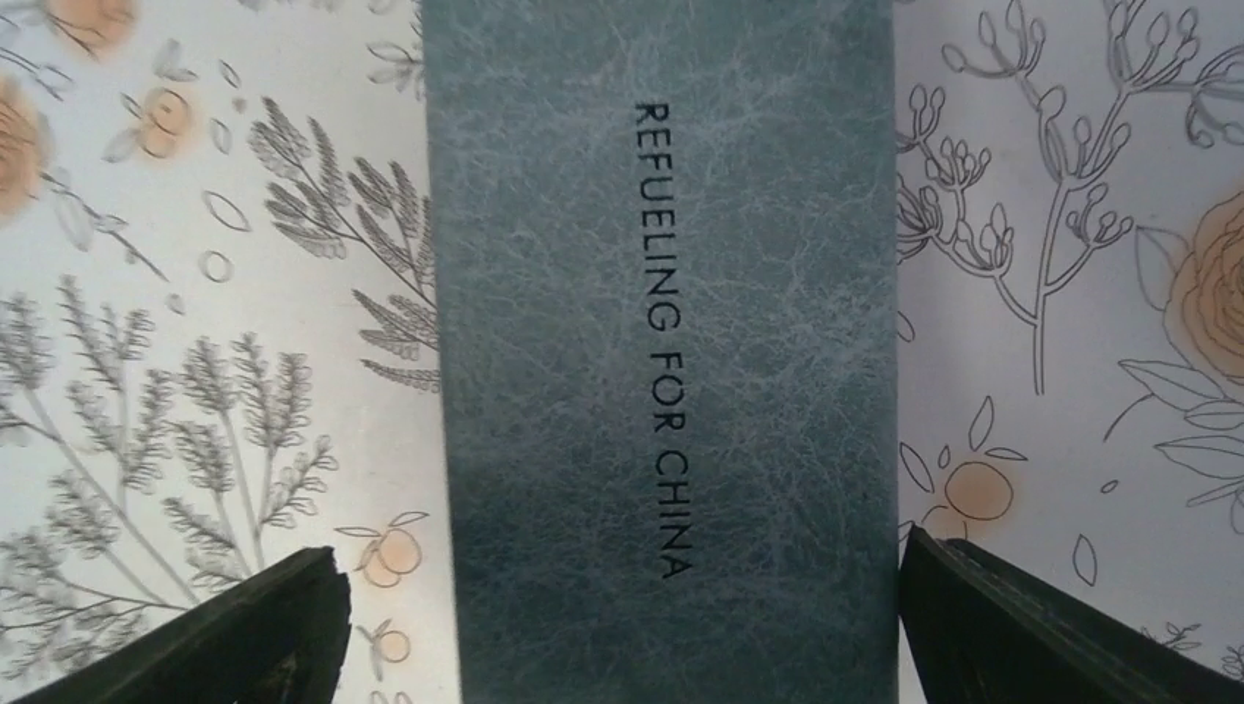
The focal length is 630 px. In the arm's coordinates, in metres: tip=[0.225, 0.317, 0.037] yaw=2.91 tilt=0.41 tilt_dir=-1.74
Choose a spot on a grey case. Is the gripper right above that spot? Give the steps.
Grey case: at (662, 131)
Spot straight below the gripper: (637, 581)
Gap right in the image ≈ 0.005 m
Gap up in the image ≈ 0.065 m
Image right, in the arm's axes = (cos(yaw), sin(yaw)) = (cos(2.91), sin(2.91)) = (-0.973, 0.230)
Image up, in the arm's axes = (-sin(yaw), cos(yaw)) = (-0.230, -0.973)
Move = gap right · image right + gap up · image up = 0.005 · (-0.973, 0.230) + 0.065 · (-0.230, -0.973) = (-0.020, -0.062) m
Goal = tip + move = (0.225, 0.317) + (-0.020, -0.062) = (0.205, 0.255) m
Length of the move = √((-0.020)² + (-0.062)²) = 0.065 m
Lined up (within 0.02 m)? 0.065 ≥ 0.02, so no
